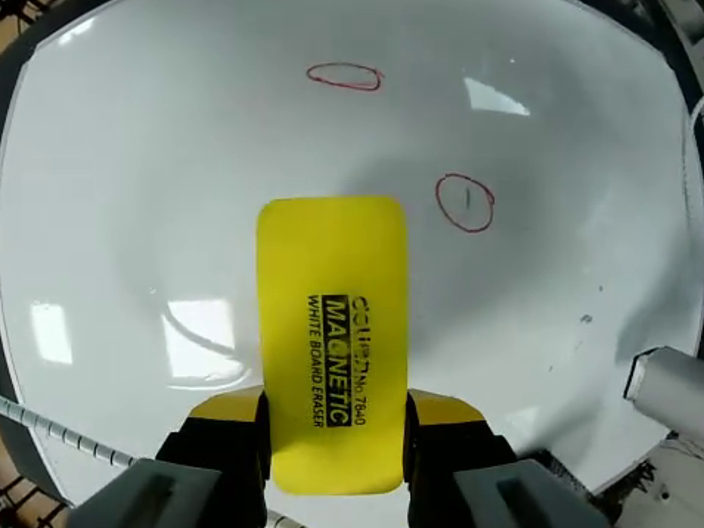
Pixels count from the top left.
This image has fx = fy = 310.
narrower than 0.066 m, the yellow eraser near (334, 251)? Reply YES or NO.
=> YES
Distance of the yellow eraser near (334, 251) relative to the small red trace near (340, 74)? I need it in m. Tell me briefly.
=> Roughly 0.146 m in a straight line.
What's the depth to the yellow eraser near (334, 251)? I need it in m. Tell me briefly.
=> That's 0.090 m.
